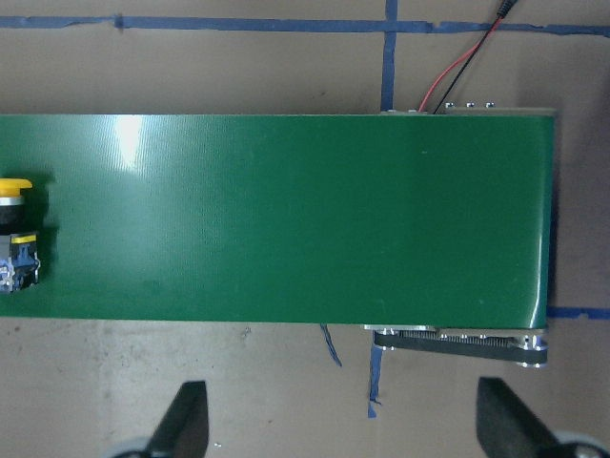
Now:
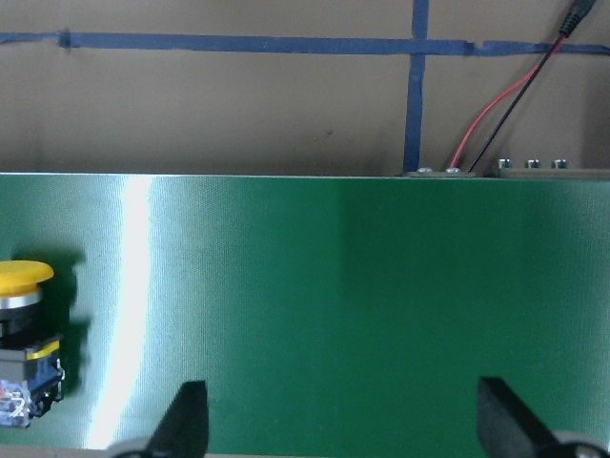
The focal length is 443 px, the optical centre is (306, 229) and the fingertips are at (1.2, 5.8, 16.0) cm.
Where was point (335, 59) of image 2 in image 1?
[326, 36]
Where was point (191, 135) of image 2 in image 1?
[213, 94]
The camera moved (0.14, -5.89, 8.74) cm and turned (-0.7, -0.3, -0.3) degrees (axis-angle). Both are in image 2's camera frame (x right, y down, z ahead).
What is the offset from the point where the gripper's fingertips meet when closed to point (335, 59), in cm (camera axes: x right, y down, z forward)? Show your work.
Same point in image 1: (326, 36)
Lens distortion: small
With the camera's turn undone = (326, 36) rotated by (0.7, 0.3, 0.3) degrees = (329, 30)
Shift in y = 30 - 59 = -29 px
Pixels from centre = 30 - 229 = -199 px
Depth = (focal length * move down - pixels from centre * move ahead) / shift = (443 * (-5.89) - (-199) * 8.74) / (-29) = (-2609.27 - (-1739.26)) / (-29) = -870.01 / (-29) = 30.0 cm
Right of the camera = (x - centre x) * depth / focal length = (335 - 306) * 30.0 / 443 = 2.0 cm
Down from the camera = (y - centre y) * depth / focal length = (59 - 229) * 30.0 / 443 = -11.5 cm
From the fingertips = (right, down, depth) - fingertips = (2.0, -11.5, 30.0) - (1.2, 5.8, 16.0) = (0.8, -17.3, 14.0) cm
Between the fingers? no
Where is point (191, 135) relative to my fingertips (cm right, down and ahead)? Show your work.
Same point in image 1: (213, 94)
Lens distortion: small
With the camera's turn undone = (213, 94) rotated by (0.7, 0.3, 0.3) degrees = (216, 88)
Shift in y = 88 - 135 = -47 px
Pixels from centre = 88 - 229 = -141 px
Depth = (focal length * move down - pixels from centre * move ahead) / shift = (443 * (-5.89) - (-141) * 8.74) / (-47) = (-2609.27 - (-1232.34)) / (-47) = -1376.93 / (-47) = 29.3 cm
Right of the camera = (x - centre x) * depth / focal length = (191 - 306) * 29.3 / 443 = -7.6 cm
Down from the camera = (y - centre y) * depth / focal length = (135 - 229) * 29.3 / 443 = -6.2 cm
From the fingertips = (right, down, depth) - fingertips = (-7.6, -6.2, 29.3) - (1.2, 5.8, 16.0) = (-8.8, -12.0, 13.3) cm
Between the fingers? no
